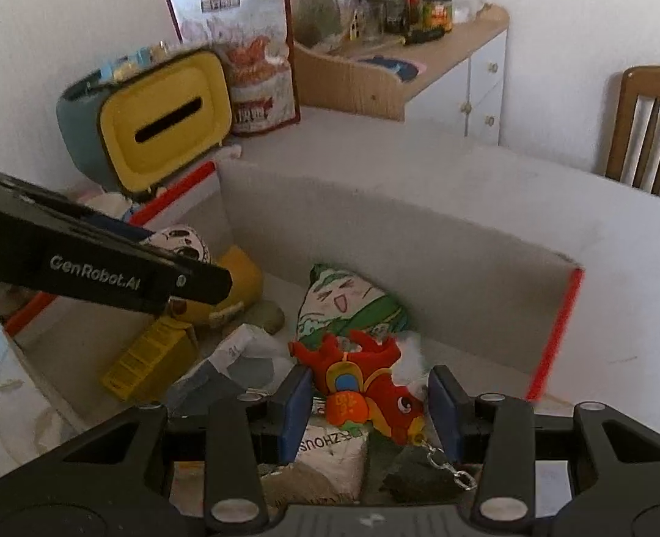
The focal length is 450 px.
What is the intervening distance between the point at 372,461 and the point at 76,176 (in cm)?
58.6

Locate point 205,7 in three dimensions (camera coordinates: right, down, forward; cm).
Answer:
(-16.9, -34.0, 52.1)

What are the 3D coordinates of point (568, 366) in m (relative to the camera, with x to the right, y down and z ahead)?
(0.172, 0.071, 0.298)

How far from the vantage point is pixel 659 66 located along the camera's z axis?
28.72 inches

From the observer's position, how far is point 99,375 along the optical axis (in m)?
0.311

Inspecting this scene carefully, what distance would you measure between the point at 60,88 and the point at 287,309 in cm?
48.3

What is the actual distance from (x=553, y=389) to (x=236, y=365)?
21.2 centimetres

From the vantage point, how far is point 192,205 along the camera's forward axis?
34.9 centimetres

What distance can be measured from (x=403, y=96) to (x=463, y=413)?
0.588 metres

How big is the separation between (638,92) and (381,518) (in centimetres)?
104.8

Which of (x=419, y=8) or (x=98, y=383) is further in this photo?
(x=419, y=8)

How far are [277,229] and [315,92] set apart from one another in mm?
389

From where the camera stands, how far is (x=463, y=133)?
0.877m

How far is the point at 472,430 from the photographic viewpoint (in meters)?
0.090

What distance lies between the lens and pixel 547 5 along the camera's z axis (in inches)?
34.63

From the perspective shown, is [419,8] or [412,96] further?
[419,8]

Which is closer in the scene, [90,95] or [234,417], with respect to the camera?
[234,417]

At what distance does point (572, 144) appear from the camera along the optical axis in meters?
1.066

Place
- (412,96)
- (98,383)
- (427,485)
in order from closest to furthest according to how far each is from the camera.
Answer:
1. (427,485)
2. (98,383)
3. (412,96)

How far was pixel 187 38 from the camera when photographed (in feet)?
1.832

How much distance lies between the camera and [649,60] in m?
0.809

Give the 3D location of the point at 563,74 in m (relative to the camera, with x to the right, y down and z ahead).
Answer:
(0.570, -0.486, 0.967)

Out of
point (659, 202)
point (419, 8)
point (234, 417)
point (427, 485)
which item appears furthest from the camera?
point (419, 8)
